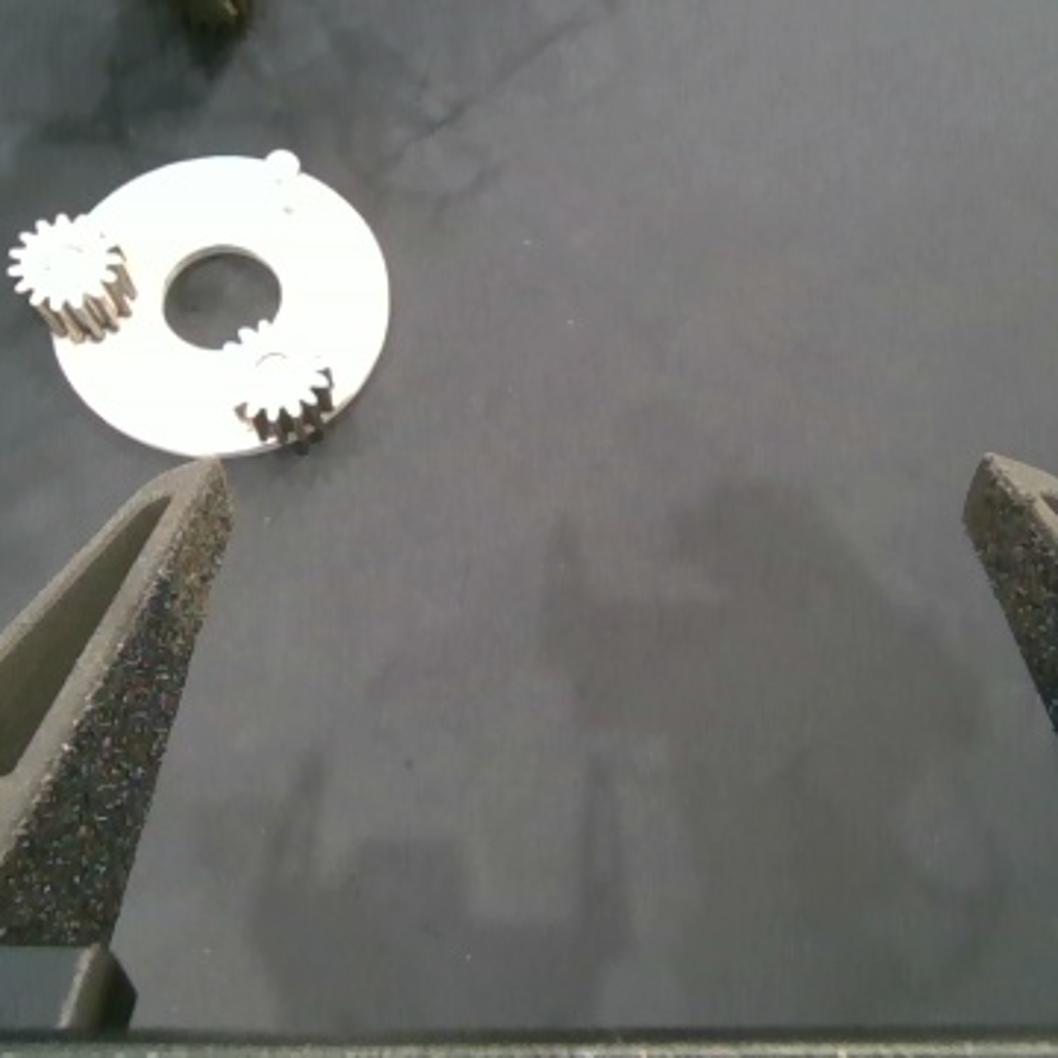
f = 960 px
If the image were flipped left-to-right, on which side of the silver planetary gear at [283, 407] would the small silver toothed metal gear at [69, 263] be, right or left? Right.
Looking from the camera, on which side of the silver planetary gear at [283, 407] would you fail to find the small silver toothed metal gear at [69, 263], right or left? Right.
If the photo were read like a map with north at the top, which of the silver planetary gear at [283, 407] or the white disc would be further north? The white disc.
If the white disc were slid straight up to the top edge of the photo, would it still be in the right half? No.
